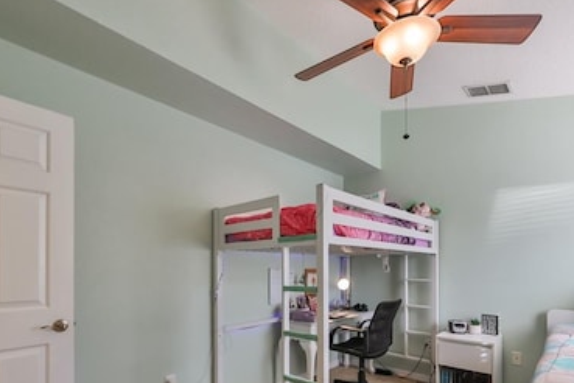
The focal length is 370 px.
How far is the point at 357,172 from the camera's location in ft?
14.1

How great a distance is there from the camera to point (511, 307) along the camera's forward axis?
3.27 meters

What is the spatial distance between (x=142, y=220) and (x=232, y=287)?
3.09ft

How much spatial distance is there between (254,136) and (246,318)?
5.05ft

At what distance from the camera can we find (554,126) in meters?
3.36

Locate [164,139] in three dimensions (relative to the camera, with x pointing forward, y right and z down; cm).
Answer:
(261, -85, -33)

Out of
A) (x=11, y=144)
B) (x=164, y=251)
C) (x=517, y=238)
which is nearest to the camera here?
(x=11, y=144)

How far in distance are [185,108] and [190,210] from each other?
718 mm

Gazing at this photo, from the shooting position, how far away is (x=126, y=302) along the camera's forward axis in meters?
2.25

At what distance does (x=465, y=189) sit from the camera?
366cm

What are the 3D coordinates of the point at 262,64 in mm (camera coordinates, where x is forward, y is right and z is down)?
(2686, -174, -833)

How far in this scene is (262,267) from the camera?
10.6ft

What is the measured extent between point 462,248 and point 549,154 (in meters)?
1.07

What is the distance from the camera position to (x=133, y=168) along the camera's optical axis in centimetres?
241

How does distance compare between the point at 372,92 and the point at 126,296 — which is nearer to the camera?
the point at 126,296

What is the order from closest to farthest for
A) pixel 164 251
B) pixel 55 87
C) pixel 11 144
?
pixel 11 144
pixel 55 87
pixel 164 251

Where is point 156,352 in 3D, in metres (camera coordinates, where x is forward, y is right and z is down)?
(2.35, -0.88, 1.09)

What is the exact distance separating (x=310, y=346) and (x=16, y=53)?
2.71 meters

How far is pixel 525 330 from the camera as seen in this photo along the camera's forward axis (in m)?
3.17

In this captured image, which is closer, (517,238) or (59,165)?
(59,165)

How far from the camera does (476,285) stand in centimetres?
346

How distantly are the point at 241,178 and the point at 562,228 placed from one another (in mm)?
2758

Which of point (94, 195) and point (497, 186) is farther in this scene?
point (497, 186)
